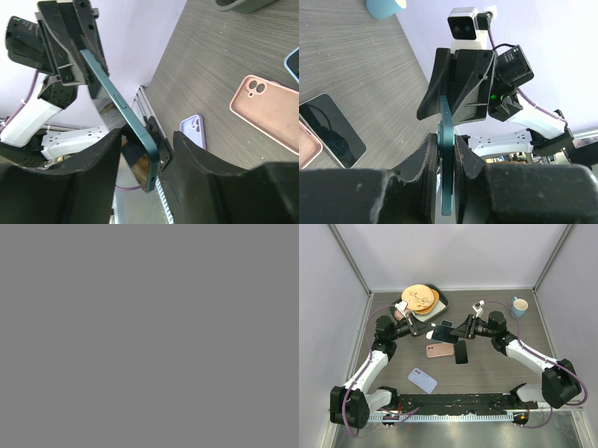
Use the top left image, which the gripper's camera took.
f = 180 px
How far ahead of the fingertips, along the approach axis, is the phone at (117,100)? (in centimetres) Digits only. 1.0
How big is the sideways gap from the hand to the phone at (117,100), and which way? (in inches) left by 0.8
